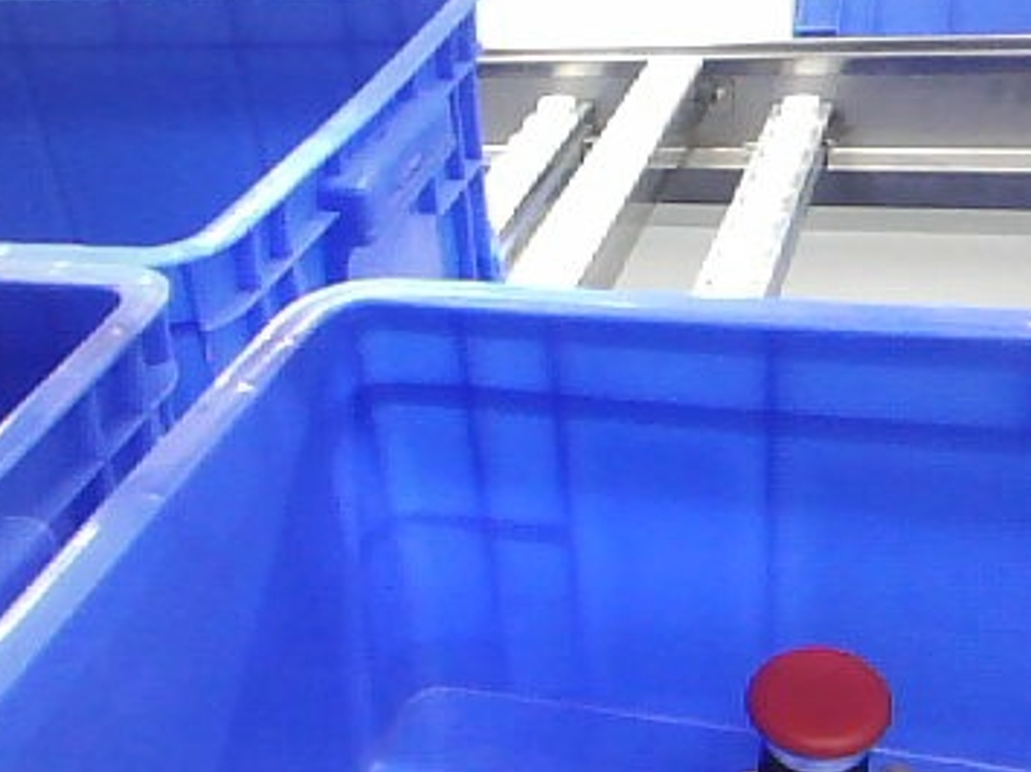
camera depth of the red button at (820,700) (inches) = 15
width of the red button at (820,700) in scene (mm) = 36
